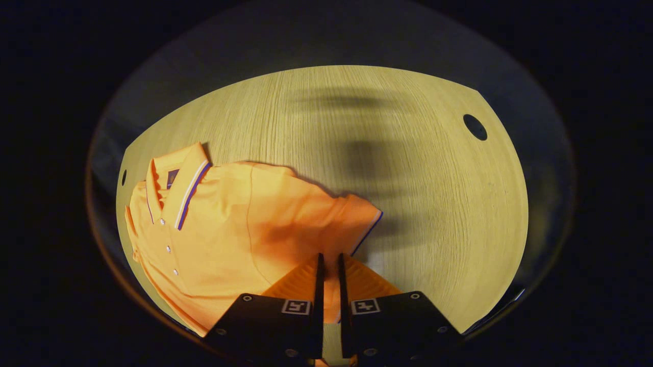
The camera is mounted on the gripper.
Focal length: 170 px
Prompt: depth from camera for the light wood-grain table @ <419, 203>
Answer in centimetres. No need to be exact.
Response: 13 centimetres from the camera.

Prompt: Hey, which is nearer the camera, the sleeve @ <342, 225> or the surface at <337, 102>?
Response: It's the sleeve @ <342, 225>.

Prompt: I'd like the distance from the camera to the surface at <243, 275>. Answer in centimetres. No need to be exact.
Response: Roughly 12 centimetres from the viewpoint.

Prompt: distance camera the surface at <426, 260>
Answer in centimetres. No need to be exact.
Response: 12 centimetres.

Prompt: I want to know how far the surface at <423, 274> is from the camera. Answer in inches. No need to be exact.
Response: Depth: 5 inches.

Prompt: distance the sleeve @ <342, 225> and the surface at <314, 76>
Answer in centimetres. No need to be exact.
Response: Close to 22 centimetres.

